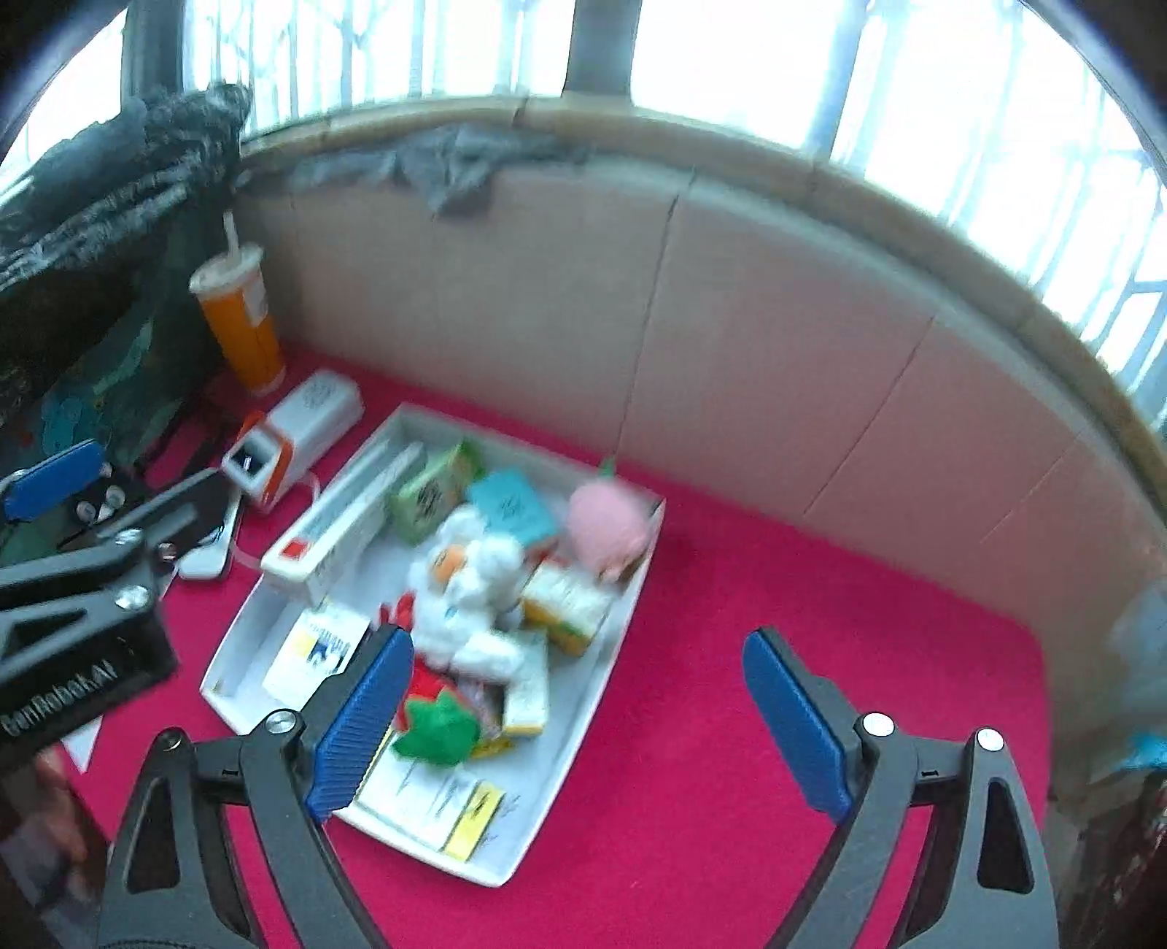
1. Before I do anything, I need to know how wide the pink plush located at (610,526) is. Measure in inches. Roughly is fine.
About 3 in.
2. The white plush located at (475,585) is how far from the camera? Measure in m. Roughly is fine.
About 0.26 m.
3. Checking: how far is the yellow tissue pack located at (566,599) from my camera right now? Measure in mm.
About 262 mm.
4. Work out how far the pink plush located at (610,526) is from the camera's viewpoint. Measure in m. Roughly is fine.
About 0.33 m.
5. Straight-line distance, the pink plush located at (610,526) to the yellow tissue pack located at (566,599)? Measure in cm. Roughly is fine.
About 8 cm.
